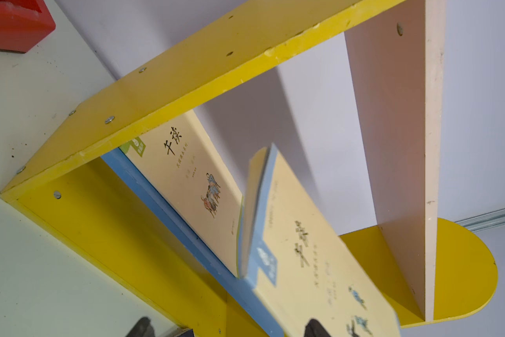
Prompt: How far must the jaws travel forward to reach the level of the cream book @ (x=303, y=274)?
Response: 9 centimeters

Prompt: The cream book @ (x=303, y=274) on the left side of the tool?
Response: No

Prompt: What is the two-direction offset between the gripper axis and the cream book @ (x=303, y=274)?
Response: Right: 6 centimeters, then down: 7 centimeters

